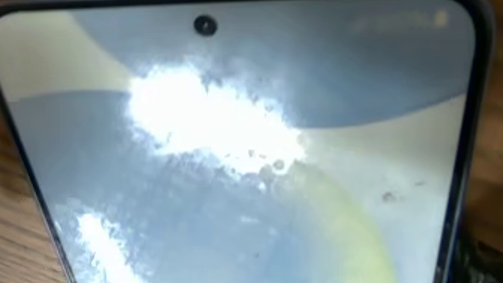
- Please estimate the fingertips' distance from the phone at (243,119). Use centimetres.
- 3.3 cm.
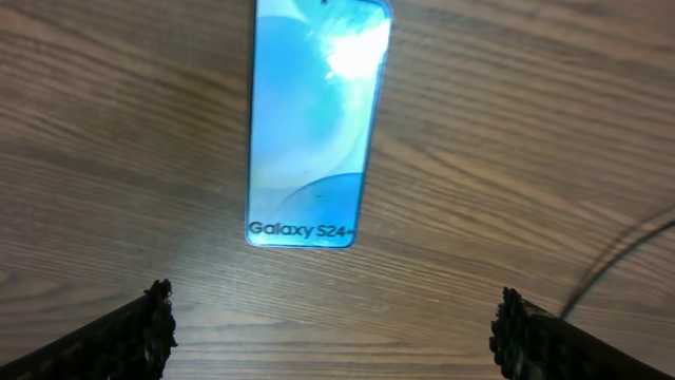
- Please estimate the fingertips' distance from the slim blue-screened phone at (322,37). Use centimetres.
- 15.3 cm.
